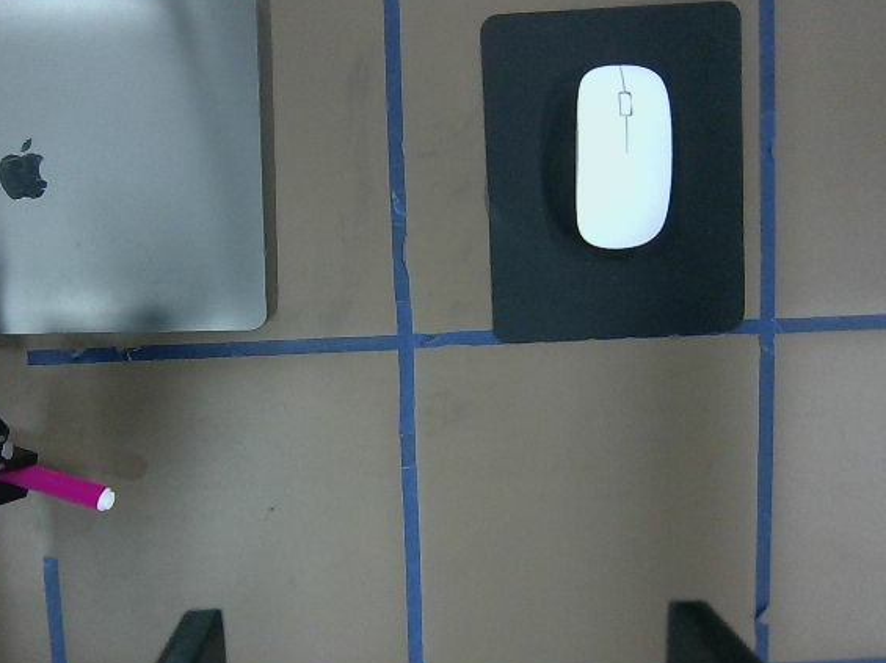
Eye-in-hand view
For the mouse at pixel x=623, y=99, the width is 0.06 m.
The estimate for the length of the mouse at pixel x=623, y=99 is 0.11 m.
